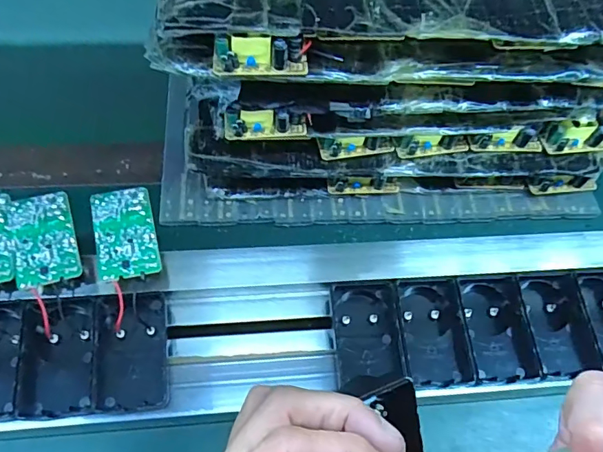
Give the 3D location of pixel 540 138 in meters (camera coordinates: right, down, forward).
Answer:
(0.208, -0.075, 0.411)

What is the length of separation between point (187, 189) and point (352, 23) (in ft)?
0.644

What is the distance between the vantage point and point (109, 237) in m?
0.296

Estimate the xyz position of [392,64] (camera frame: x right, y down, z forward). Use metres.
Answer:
(0.063, -0.113, 0.331)

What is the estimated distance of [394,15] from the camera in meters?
0.312

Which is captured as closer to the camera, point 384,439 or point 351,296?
point 384,439

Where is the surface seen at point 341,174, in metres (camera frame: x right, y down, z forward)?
(0.034, -0.043, 0.392)

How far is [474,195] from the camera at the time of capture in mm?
427

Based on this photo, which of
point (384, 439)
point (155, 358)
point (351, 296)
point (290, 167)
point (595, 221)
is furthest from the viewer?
point (595, 221)

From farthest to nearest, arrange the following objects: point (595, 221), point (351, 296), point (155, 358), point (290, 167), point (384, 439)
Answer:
point (595, 221)
point (290, 167)
point (351, 296)
point (155, 358)
point (384, 439)

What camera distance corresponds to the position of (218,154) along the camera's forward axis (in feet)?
1.281

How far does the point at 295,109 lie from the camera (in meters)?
0.351

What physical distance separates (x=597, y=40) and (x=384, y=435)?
0.980ft

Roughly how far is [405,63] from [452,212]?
0.487 feet

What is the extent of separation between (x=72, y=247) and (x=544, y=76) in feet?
1.131

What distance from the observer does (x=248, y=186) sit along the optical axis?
0.406 metres

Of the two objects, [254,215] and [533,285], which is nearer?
[533,285]

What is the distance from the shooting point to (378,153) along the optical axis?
399 millimetres

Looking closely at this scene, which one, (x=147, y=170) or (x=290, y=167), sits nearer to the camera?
(x=290, y=167)

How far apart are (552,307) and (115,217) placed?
0.310 metres

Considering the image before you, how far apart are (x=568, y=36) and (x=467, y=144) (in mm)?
111

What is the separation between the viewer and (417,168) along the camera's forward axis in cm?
39.7

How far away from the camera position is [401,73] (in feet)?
1.082
